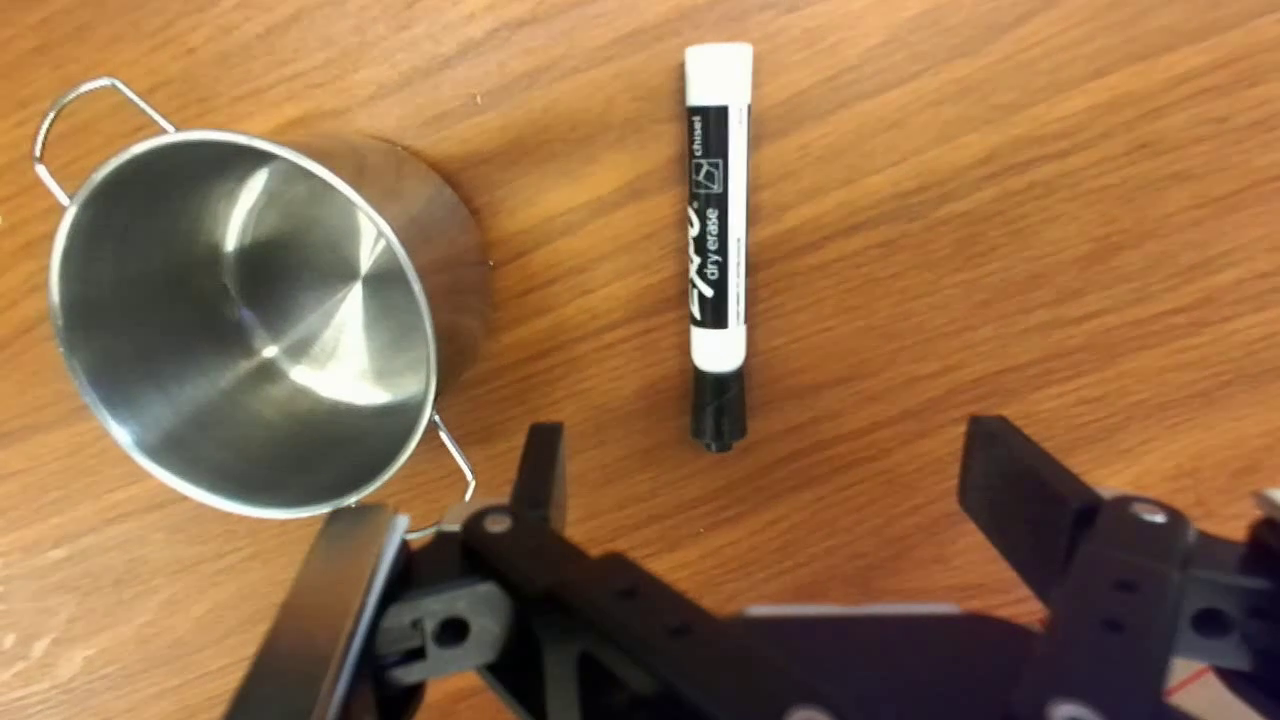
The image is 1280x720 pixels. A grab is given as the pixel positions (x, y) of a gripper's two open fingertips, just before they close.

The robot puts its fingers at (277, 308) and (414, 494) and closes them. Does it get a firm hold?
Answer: Yes

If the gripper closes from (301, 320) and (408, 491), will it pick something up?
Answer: Yes

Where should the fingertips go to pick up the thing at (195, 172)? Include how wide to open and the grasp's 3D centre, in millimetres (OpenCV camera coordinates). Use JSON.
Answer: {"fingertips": [[318, 532], [322, 258]], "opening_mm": 87, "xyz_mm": [-93, 12, 213]}

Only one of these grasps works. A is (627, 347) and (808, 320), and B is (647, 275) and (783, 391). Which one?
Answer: A

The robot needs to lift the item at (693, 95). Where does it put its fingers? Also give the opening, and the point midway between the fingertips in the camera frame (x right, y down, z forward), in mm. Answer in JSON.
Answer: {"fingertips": [[655, 269], [777, 267]], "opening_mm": 39, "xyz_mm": [24, -30, 235]}

